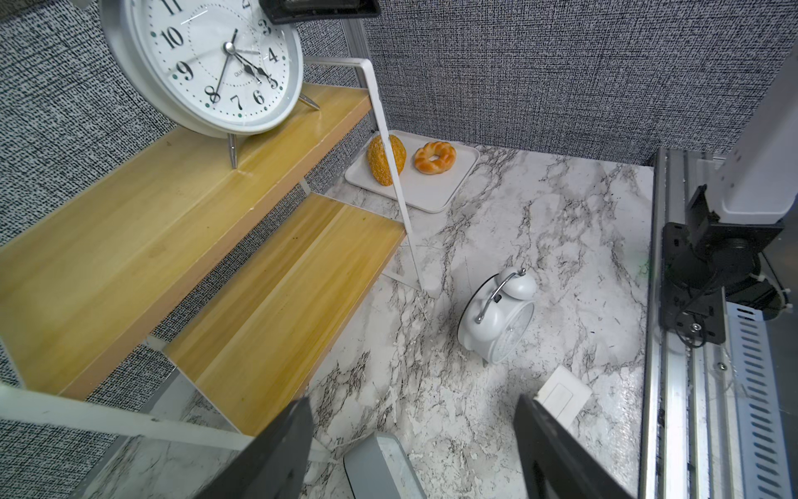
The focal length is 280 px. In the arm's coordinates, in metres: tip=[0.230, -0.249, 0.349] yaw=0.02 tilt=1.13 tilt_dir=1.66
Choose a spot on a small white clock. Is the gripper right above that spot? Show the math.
Small white clock: at (203, 56)
Spot straight below the gripper: (451, 464)
Error right in the image ≈ -0.128 m
Error up in the image ≈ 0.194 m
Image right, in the arm's axes = (cos(yaw), sin(yaw)) = (cos(0.02), sin(0.02)) = (1.000, 0.020)
Image up, in the arm's axes = (-sin(yaw), cos(yaw)) = (-0.020, 1.000)
Move = error right × image right + error up × image up = -0.128 × (1.000, 0.020) + 0.194 × (-0.020, 1.000) = (-0.132, 0.191) m
New position = tip + move = (0.230, -0.249) + (-0.132, 0.191) = (0.098, -0.058) m
Distance to move = √((-0.132)² + 0.191²) = 0.232 m
Lined up (within 0.02 m)? 0.232 ≥ 0.02, so no
